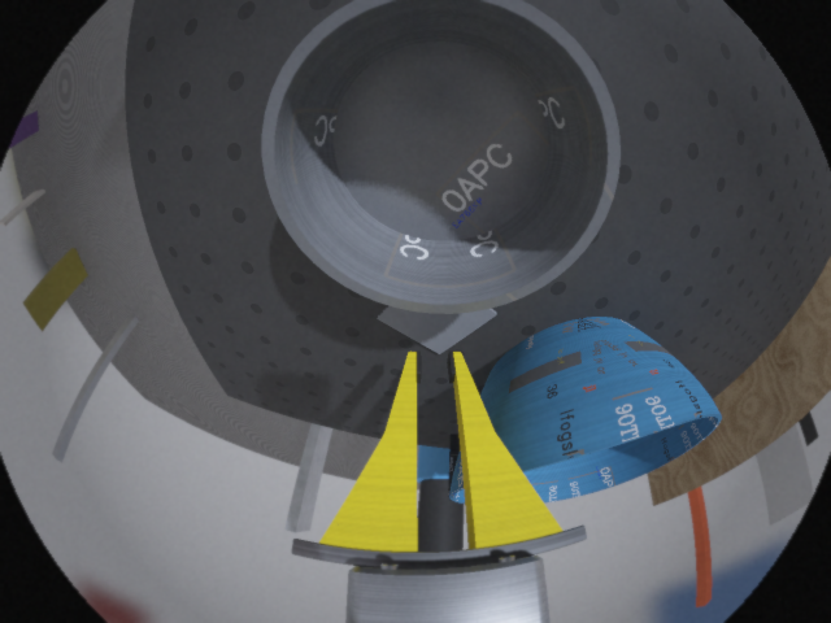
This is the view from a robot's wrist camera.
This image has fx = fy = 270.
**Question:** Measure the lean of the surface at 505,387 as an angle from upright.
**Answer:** Approx. 20 deg

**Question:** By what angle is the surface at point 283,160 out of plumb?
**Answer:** Approx. 2 deg

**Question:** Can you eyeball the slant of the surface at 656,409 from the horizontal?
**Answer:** Approx. 83 deg

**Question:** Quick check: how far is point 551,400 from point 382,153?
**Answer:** Approx. 12.4 cm

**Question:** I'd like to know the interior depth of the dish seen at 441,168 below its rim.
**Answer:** Approx. 3.7 cm

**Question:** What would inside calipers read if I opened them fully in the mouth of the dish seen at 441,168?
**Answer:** Approx. 9.4 cm

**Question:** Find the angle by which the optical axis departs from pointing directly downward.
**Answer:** Approx. 44 deg

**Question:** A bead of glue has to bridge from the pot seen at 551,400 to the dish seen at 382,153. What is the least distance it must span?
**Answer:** Approx. 5.1 cm

